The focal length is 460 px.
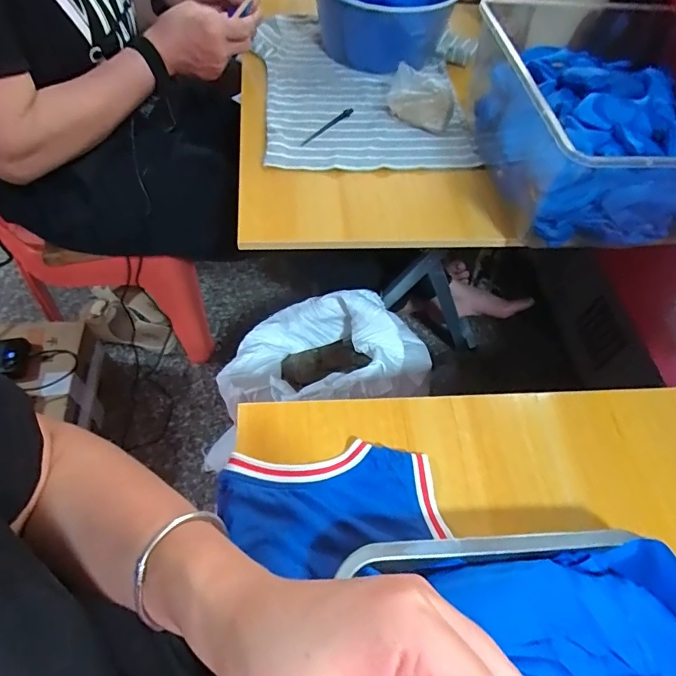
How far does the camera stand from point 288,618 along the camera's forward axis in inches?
6.50

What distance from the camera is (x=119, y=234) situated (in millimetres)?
690

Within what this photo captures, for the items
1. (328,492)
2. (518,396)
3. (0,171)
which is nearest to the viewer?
(328,492)

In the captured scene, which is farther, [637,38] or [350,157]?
[637,38]

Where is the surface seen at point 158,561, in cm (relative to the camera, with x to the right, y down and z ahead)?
(-8.3, 10.3, 21.2)

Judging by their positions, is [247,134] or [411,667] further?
[247,134]

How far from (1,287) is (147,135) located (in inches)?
31.05

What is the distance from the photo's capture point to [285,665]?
158 mm

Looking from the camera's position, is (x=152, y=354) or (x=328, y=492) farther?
(x=152, y=354)

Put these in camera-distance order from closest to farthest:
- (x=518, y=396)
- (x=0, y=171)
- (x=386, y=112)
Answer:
1. (x=518, y=396)
2. (x=0, y=171)
3. (x=386, y=112)

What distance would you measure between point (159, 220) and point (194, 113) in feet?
0.648

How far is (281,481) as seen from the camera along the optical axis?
0.405m

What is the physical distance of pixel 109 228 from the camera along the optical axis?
0.677 metres

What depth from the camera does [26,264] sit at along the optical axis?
819 mm

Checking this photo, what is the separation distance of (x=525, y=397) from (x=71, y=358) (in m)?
0.812

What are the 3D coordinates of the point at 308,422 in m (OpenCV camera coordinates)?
(-0.028, 0.080, 0.439)

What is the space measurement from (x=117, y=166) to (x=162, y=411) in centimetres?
52.1

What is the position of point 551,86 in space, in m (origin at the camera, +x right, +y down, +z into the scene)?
(0.269, -0.317, 0.580)

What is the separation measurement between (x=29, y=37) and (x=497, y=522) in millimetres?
915

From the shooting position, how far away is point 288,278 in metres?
1.148

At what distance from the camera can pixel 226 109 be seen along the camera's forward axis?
75.7 cm

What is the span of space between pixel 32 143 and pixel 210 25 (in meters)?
0.274

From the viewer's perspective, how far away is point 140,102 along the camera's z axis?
2.045 ft
